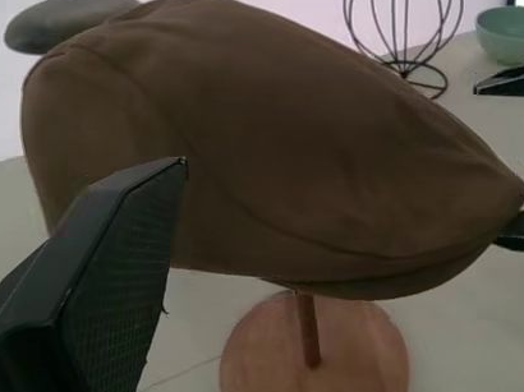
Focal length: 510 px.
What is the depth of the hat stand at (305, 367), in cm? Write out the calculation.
True span: about 13.9 cm
Edge pixels: (220, 367), (409, 367)
Span in the image = 409 - 220 = 189 px
Depth = focal length * true span / span in the image = 510 * 13.9 / 189 = 37.5 cm
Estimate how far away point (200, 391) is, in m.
0.37
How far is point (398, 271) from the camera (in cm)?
17.4
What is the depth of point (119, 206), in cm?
7.5
